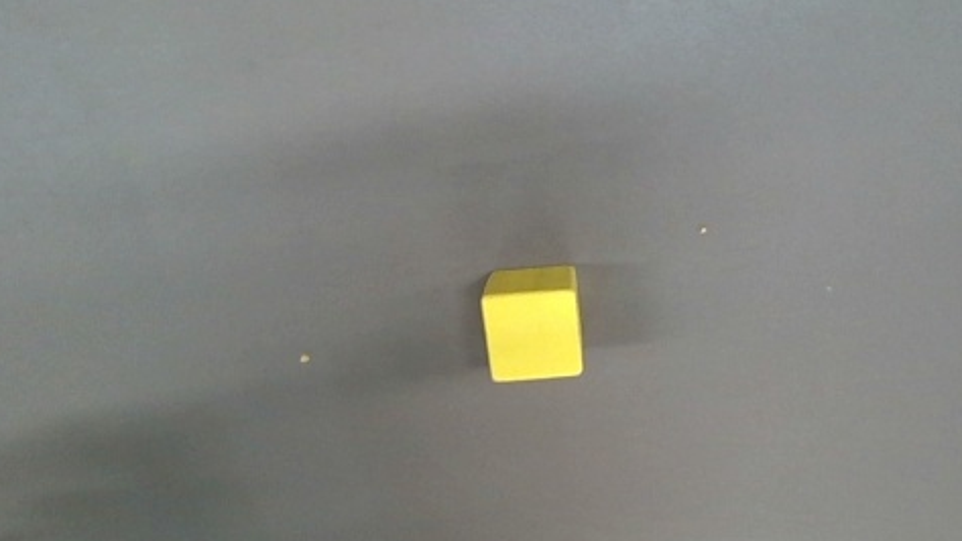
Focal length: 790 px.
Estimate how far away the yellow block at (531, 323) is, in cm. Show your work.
Physical size ~ 6.1 cm
Edges: (527, 270), (536, 379)
Size in pixels = sqrt((536 - 527)**2 + (379 - 270)**2) = 109 px
Distance = focal length * physical size / size in pixels = 790 * 6.1 / 109 = 44.2 cm
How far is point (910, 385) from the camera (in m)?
0.479
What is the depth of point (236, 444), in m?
0.498
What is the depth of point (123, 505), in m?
0.515
